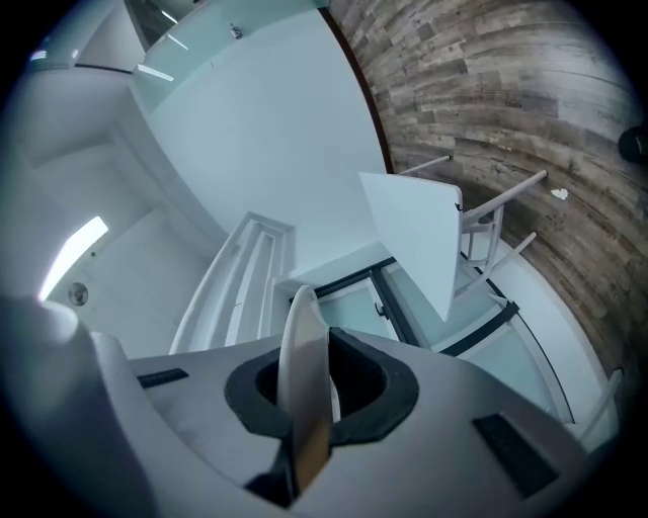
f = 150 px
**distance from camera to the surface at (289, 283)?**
Its depth is about 1.39 meters.

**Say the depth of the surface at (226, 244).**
Roughly 1.29 meters.

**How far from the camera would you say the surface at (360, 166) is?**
1.68 meters or so.

